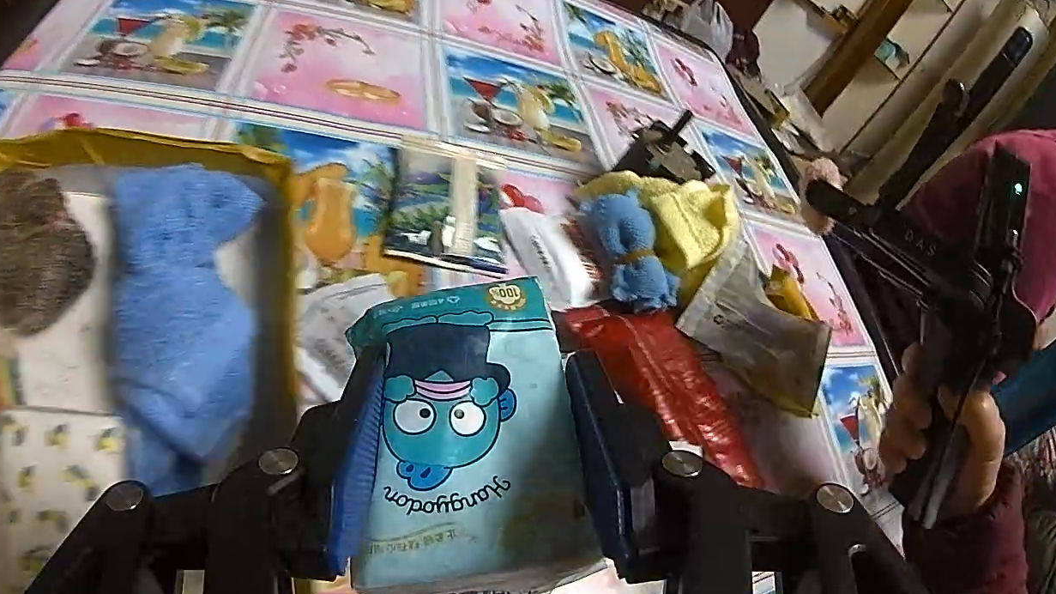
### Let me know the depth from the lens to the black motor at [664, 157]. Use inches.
13.5 in

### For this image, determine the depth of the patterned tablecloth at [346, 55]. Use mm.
378 mm

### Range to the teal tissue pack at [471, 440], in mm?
97 mm

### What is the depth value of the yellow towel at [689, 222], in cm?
30.7 cm

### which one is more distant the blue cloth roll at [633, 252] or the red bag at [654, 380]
The blue cloth roll

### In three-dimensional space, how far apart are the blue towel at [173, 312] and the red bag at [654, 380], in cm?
22.7 cm

